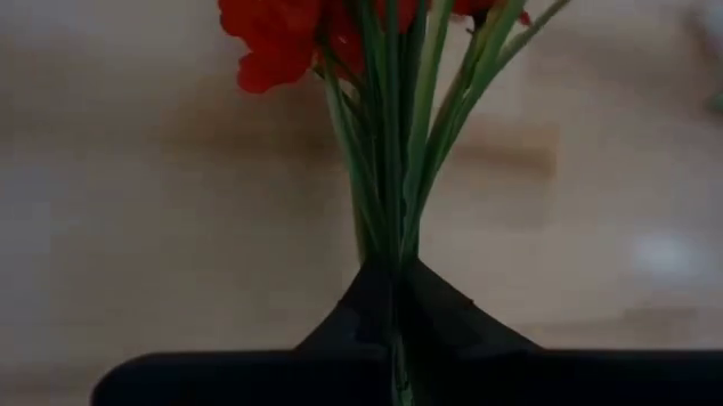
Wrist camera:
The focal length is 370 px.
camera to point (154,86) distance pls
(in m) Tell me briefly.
Around 0.108 meters.
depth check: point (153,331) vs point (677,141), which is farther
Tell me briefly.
point (677,141)
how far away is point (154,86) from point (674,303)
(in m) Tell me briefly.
Close to 0.310 meters.
